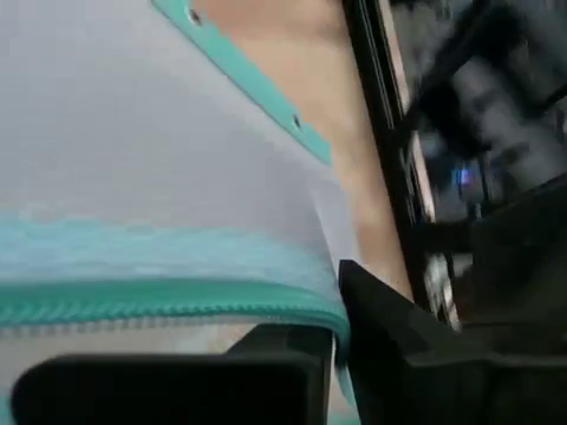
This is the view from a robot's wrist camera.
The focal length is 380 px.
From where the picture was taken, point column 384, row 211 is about 437 mm away.
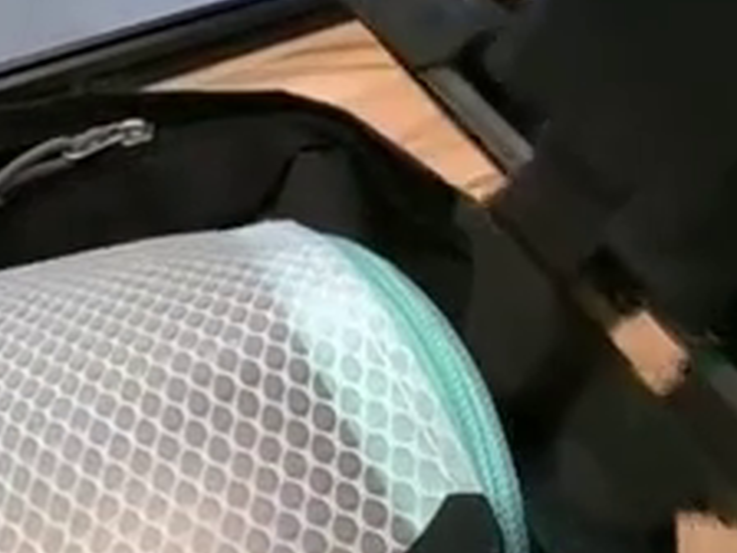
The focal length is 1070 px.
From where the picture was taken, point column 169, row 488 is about 135 mm away.
